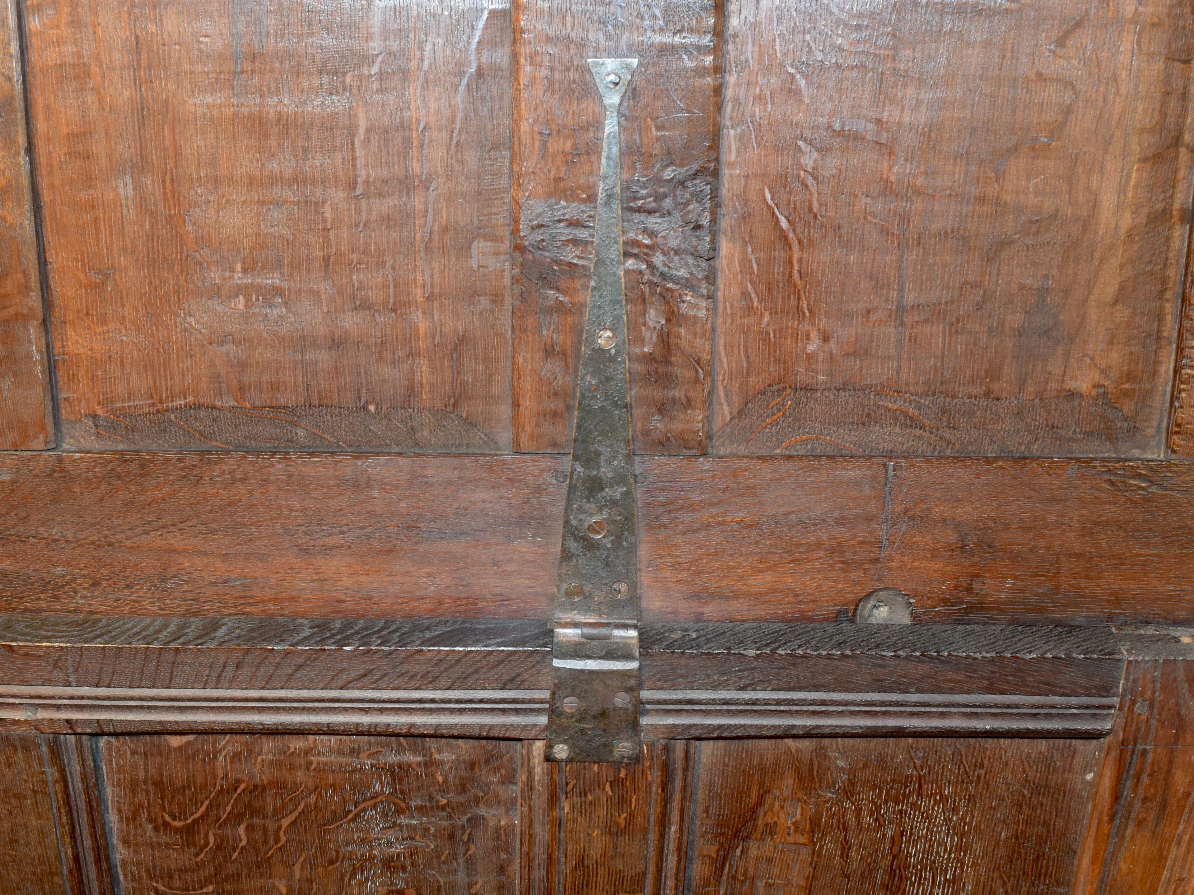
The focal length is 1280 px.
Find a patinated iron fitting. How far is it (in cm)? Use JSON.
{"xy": [602, 499], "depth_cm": 65.5}
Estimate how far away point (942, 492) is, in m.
0.656
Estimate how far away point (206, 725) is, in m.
0.680
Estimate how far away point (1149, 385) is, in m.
0.647
